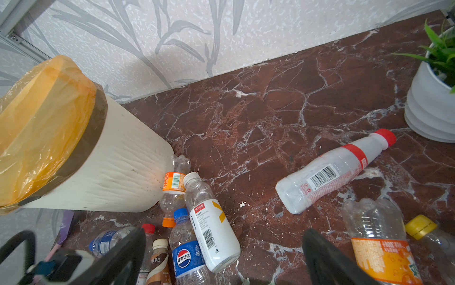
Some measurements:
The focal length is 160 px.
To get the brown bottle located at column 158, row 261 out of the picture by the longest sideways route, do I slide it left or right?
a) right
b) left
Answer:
a
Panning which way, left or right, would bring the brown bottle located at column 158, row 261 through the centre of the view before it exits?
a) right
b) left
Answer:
b
